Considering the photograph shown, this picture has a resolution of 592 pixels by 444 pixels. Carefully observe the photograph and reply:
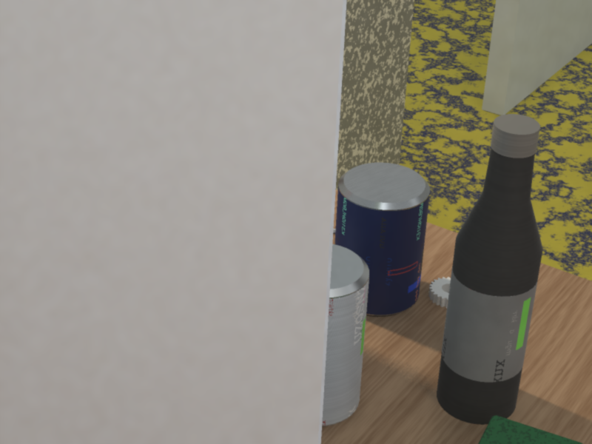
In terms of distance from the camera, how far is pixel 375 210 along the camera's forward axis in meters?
0.891

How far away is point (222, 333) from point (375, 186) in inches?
14.41

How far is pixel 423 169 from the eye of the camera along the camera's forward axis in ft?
8.897

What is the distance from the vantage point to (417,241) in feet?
3.017

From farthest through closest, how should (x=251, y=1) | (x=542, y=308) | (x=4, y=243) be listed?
1. (x=542, y=308)
2. (x=4, y=243)
3. (x=251, y=1)

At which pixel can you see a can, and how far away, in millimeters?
(385,231), 899 millimeters

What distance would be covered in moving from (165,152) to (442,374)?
1.302 feet

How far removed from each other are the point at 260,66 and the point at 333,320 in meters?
0.311

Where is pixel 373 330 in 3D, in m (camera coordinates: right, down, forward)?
(0.063, 0.089, 0.932)

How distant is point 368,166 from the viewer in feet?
3.082

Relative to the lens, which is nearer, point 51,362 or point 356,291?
point 51,362

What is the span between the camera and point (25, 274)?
20.88 inches

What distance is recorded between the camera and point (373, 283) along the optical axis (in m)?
0.926

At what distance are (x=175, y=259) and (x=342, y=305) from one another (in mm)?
249

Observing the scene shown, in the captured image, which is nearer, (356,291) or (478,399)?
(356,291)

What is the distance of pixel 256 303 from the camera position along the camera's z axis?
565 mm

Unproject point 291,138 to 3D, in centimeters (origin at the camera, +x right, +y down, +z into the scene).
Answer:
(-0.2, -3.8, 52.1)

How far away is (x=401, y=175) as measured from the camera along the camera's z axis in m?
0.928
